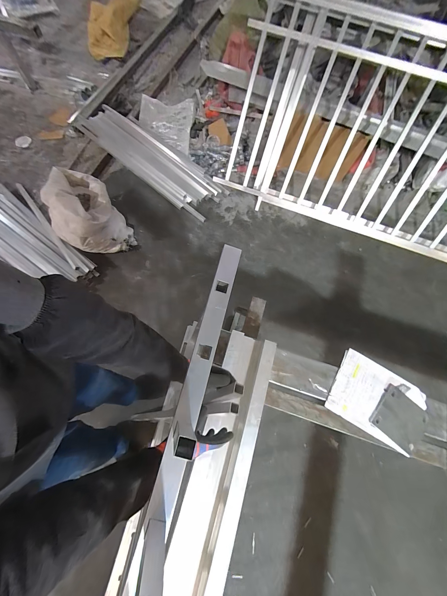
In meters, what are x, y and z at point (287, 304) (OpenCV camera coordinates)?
(0.397, 0.043, 1.482)

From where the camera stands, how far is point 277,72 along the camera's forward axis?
56.53 inches

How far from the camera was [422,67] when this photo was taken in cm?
124.5

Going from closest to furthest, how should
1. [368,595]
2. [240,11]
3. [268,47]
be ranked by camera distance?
[368,595]
[240,11]
[268,47]

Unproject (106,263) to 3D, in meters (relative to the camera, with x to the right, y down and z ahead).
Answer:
(-0.724, -0.212, 1.486)

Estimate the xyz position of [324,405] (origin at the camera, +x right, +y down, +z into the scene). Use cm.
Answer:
(32.7, 34.7, 77.4)

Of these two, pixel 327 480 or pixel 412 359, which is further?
pixel 412 359

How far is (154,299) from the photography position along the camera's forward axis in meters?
1.506

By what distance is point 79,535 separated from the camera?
0.329 metres

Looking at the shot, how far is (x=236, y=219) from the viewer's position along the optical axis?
5.562ft

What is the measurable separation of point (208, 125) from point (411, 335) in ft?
6.326

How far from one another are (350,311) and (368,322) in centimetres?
11.0

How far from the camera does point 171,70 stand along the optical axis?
6.636 ft

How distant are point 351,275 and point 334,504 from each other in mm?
1245

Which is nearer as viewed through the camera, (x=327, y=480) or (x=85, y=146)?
(x=327, y=480)

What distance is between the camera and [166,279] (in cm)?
151.7

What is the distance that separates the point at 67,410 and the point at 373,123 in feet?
6.882

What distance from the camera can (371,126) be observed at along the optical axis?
150.5 centimetres

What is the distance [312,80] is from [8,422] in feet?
8.415

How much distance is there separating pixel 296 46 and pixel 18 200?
6.380 feet

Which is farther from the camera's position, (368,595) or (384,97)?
(384,97)

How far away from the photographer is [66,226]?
4.041 feet

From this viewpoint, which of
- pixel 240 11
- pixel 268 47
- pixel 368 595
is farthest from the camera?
pixel 268 47
